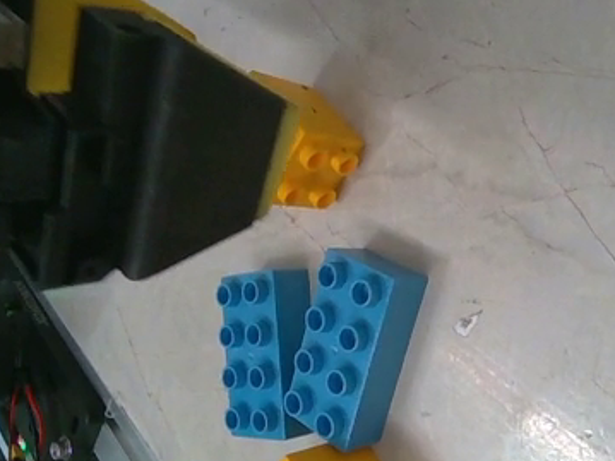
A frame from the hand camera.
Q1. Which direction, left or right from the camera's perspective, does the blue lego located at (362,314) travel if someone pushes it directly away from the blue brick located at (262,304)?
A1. right

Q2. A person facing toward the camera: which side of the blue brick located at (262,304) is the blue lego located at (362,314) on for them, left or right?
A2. left

